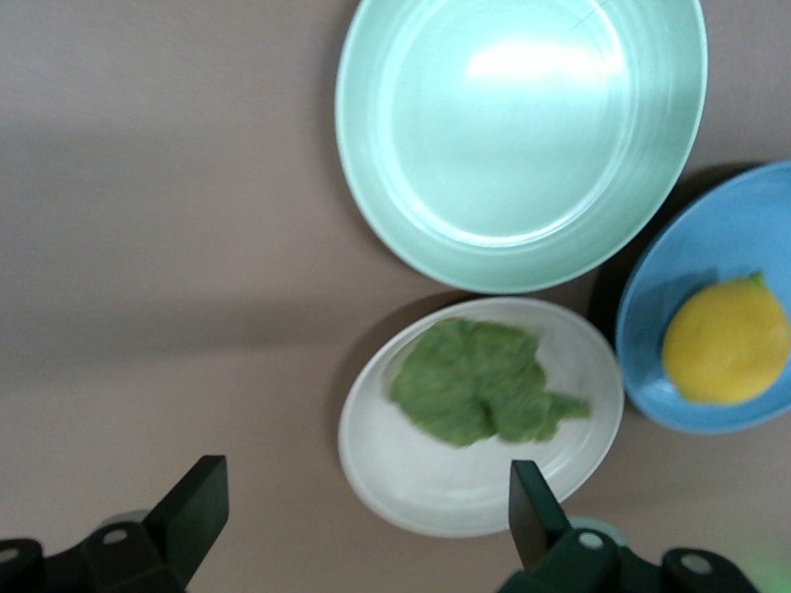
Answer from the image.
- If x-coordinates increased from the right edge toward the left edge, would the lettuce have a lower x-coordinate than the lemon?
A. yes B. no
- B
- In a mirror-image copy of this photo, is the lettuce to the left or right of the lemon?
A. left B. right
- B
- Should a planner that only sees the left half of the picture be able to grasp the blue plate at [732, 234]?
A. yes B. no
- B
